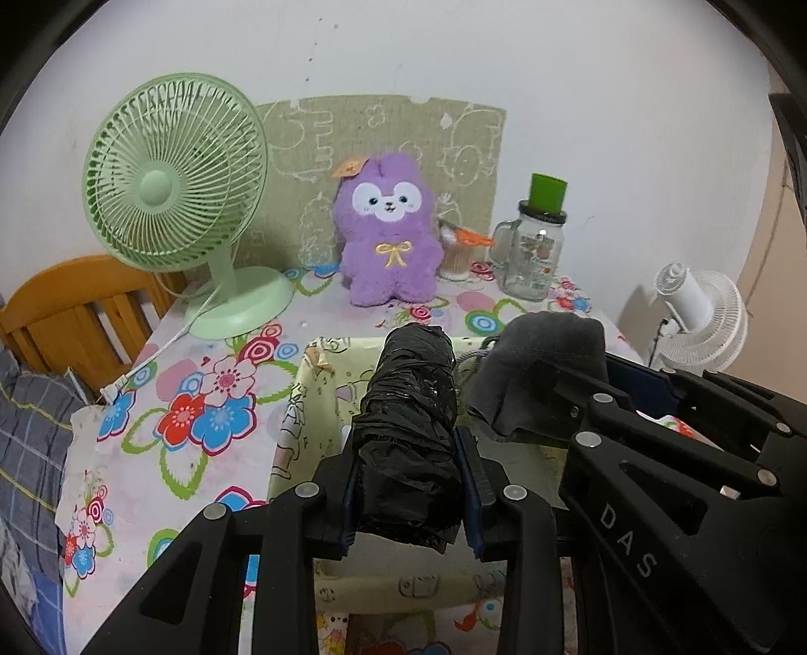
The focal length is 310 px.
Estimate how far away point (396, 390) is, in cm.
11.5
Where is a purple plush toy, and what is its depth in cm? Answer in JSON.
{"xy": [382, 208], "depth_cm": 36.3}
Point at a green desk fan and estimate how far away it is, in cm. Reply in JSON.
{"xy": [175, 167], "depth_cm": 17.6}
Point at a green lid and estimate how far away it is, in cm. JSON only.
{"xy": [548, 192], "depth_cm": 34.1}
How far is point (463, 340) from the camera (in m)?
0.206
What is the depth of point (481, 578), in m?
0.095
